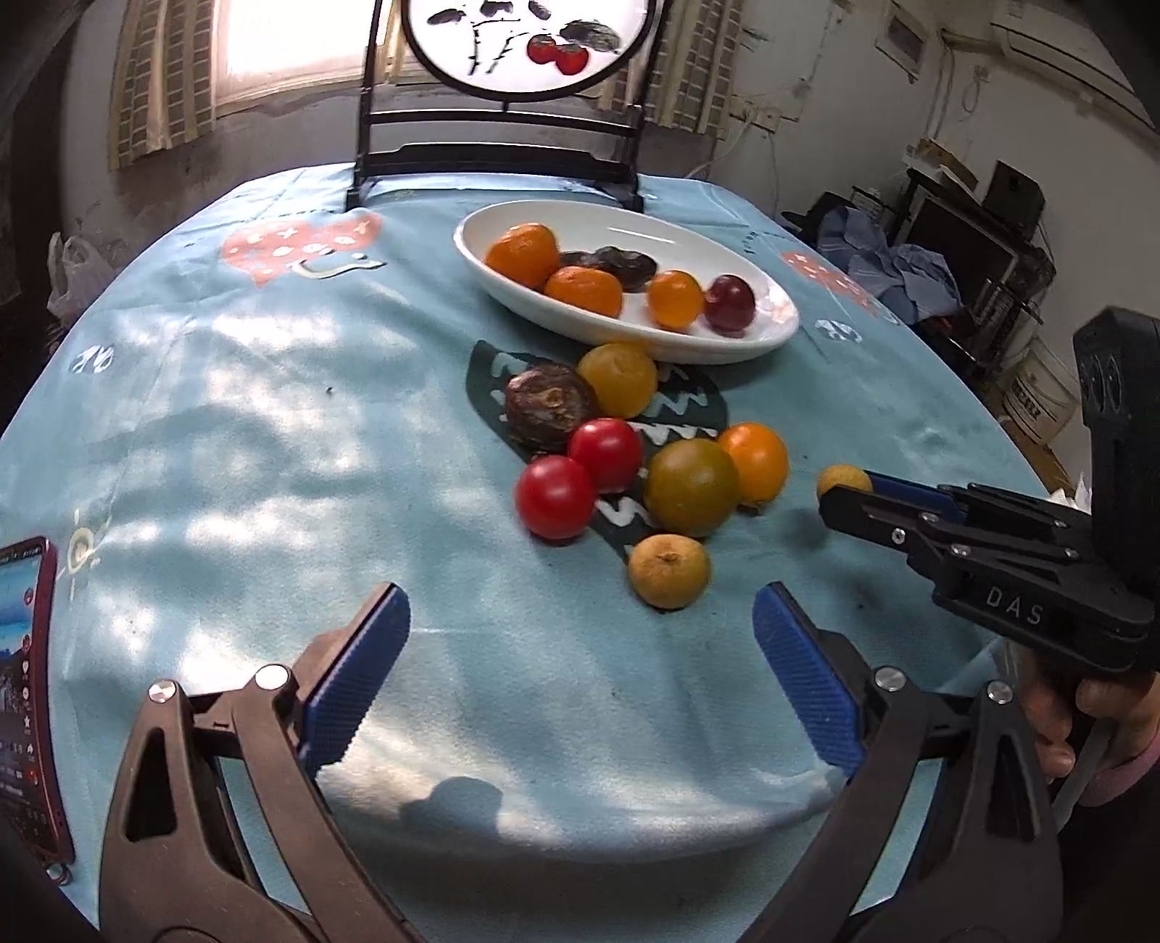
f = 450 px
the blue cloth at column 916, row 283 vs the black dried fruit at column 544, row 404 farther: The blue cloth.
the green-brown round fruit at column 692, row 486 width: 4 cm.
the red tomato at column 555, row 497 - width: 3 cm.
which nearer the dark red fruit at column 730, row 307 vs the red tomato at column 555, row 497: The red tomato.
